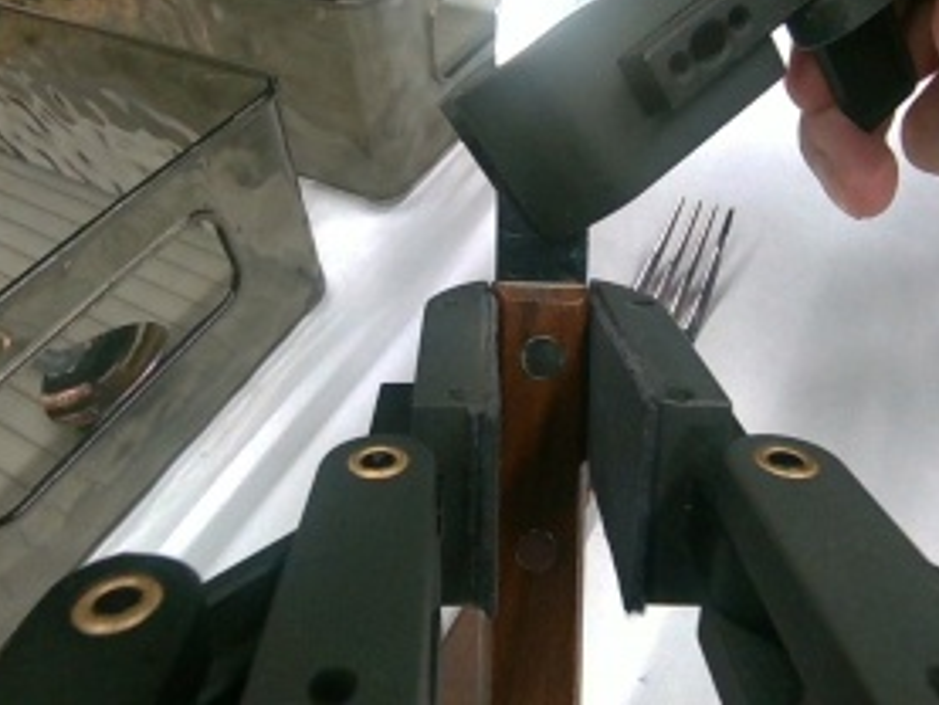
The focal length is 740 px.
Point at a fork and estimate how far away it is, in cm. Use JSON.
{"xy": [672, 279], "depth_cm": 23.9}
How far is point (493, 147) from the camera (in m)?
0.084
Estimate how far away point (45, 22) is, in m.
0.222
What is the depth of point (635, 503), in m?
0.077
